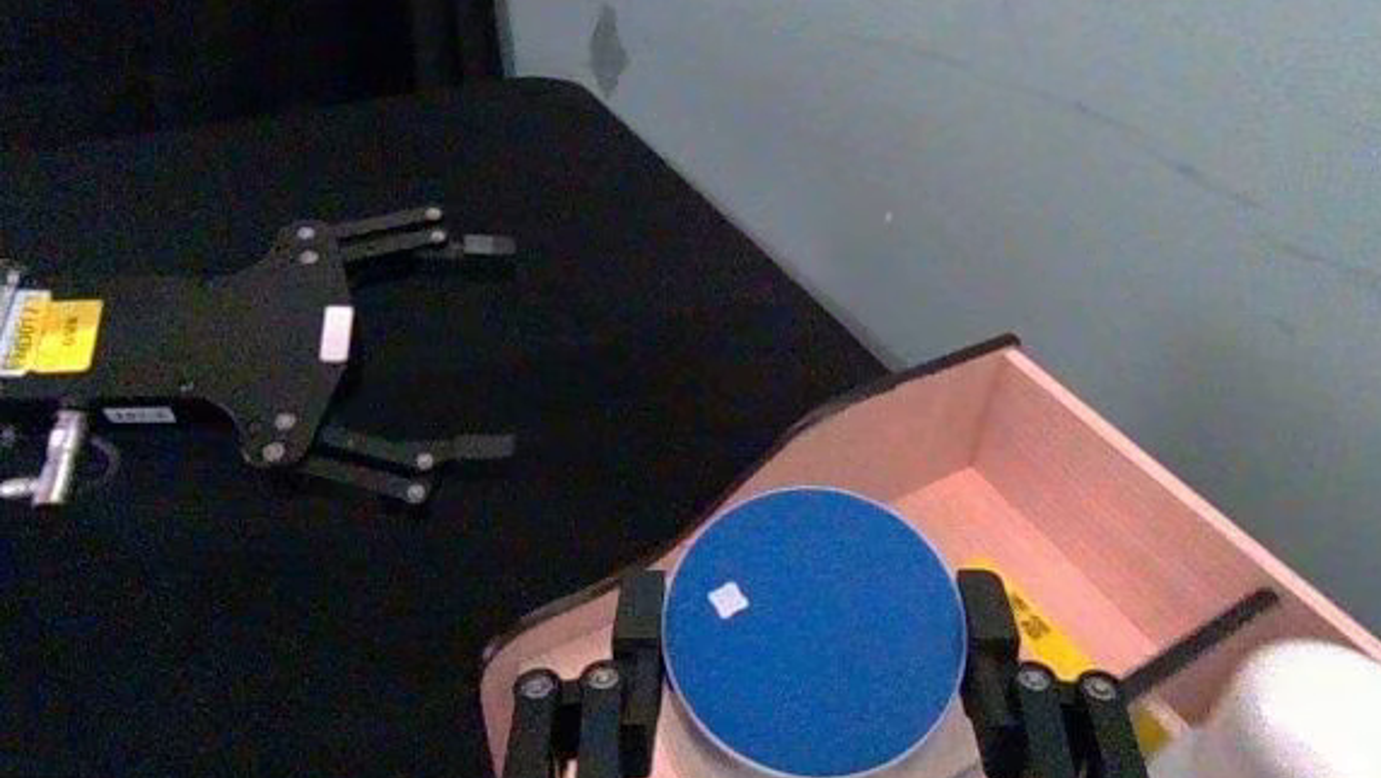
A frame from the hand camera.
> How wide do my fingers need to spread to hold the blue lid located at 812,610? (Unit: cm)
~4.7 centimeters
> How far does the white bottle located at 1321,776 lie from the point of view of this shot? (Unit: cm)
~14.4 centimeters
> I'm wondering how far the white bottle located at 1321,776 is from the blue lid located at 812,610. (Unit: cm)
~8.2 centimeters
